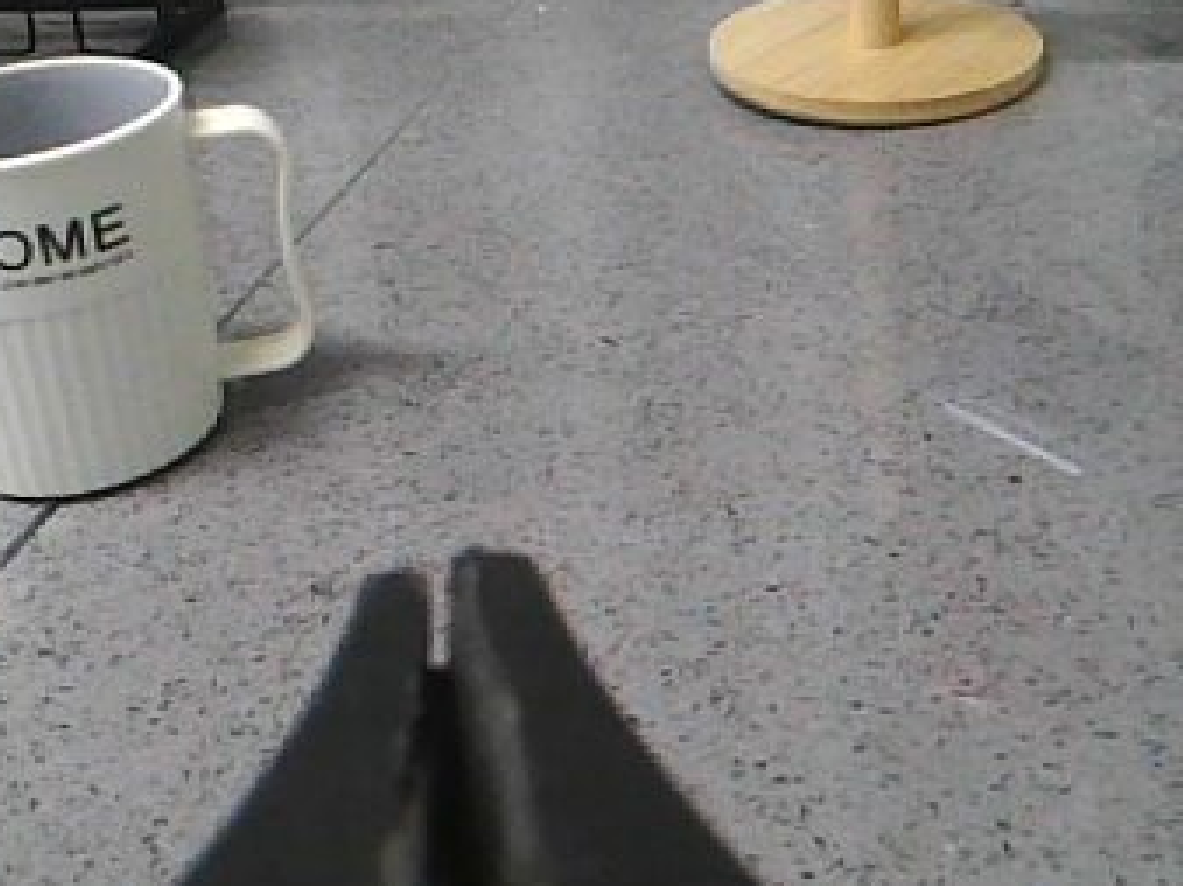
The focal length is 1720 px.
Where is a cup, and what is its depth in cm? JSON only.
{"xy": [29, 187], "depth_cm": 41.0}
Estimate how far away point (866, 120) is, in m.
0.624
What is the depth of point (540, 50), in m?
0.744
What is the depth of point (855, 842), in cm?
31.7
